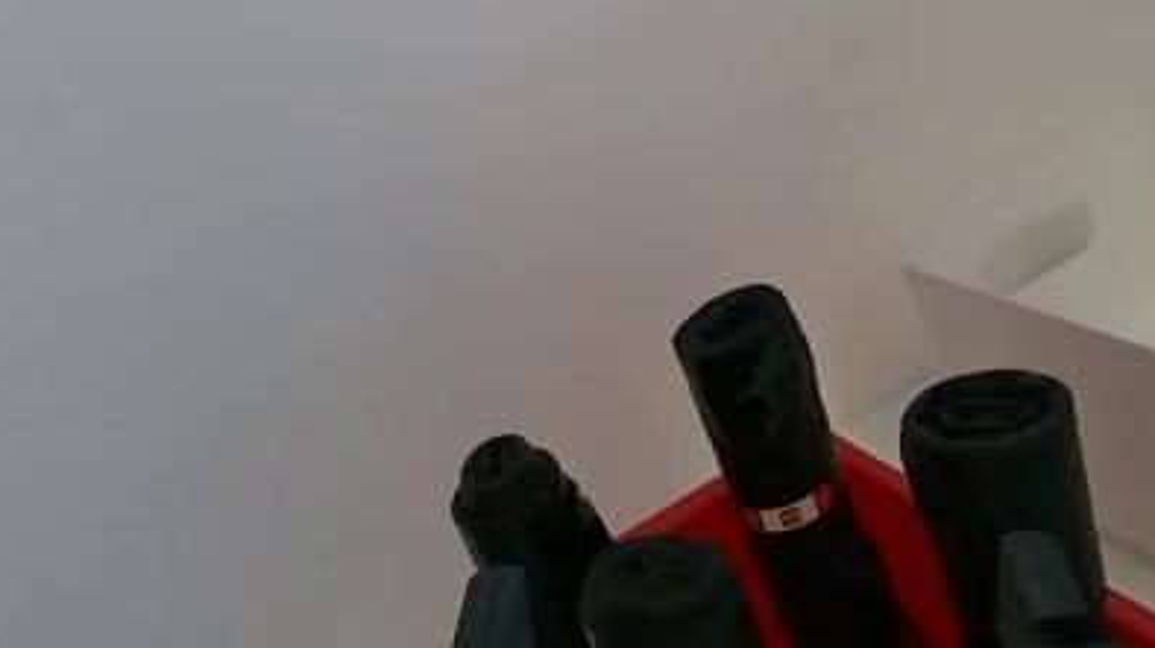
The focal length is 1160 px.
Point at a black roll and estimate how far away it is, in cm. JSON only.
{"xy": [743, 350], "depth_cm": 39.2}
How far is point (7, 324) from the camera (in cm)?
43.2
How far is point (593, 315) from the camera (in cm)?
54.9
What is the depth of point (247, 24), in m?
0.456
